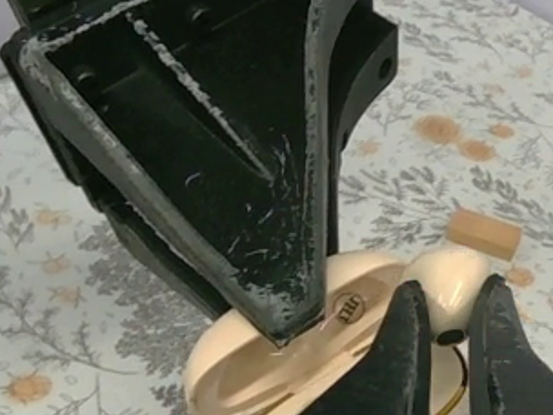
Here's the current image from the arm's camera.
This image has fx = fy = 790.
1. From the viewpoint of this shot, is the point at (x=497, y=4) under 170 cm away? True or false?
True
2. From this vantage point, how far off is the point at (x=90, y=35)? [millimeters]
Maybe 179 mm.
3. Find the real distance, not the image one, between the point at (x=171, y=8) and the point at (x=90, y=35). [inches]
About 0.8 in, straight-line.
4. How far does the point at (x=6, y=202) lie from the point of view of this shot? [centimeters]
The camera is 57.9 cm from the point at (x=6, y=202).
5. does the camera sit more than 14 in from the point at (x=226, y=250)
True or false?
False
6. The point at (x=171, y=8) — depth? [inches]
Roughly 7.3 in from the viewpoint.
